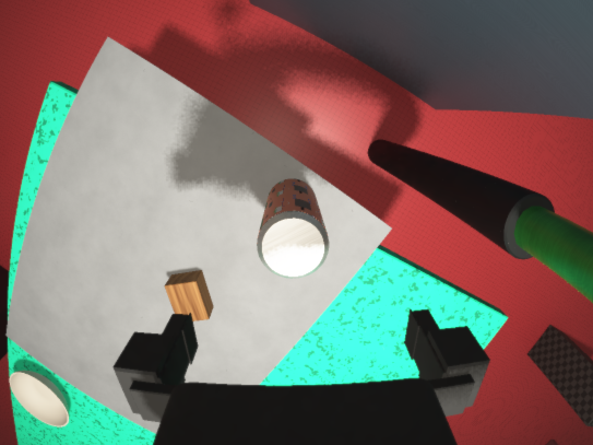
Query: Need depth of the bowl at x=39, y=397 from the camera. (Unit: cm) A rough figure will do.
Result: Estimated at 47 cm.
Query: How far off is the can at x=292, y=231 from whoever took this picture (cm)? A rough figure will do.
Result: It's 25 cm away.
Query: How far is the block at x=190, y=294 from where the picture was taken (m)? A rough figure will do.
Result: Roughly 0.38 m from the viewpoint.
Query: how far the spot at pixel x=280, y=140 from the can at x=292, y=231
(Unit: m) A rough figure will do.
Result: I get 0.92 m.
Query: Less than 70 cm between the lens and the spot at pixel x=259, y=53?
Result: No
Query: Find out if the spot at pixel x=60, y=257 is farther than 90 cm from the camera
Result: No
